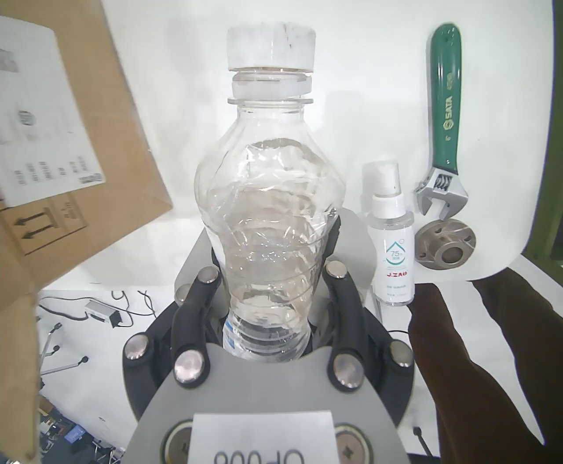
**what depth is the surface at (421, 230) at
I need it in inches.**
8.1 inches

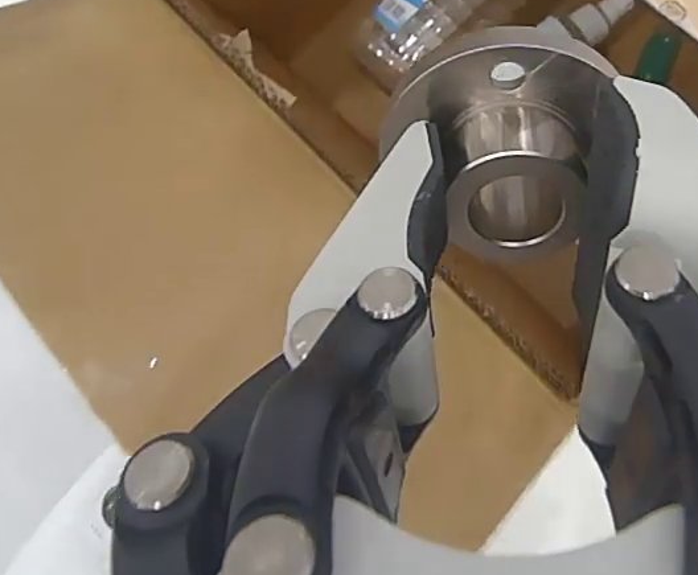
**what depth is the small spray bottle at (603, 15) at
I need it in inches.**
14.1 inches

